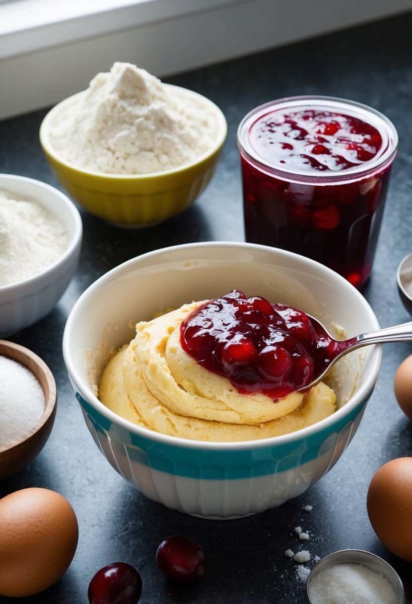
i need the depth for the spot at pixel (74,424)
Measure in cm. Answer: 68.1 centimeters or so.
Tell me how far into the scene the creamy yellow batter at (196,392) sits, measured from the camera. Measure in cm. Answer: Maybe 59.0 centimeters.
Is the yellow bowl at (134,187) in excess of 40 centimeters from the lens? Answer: yes
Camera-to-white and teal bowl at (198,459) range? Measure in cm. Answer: About 55.3 centimeters from the camera.
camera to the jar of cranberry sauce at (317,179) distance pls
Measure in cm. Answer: The depth is 69.2 centimeters.
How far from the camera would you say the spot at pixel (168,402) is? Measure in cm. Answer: Its depth is about 59.3 centimeters.
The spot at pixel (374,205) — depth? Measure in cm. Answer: Looks like 72.0 centimeters.
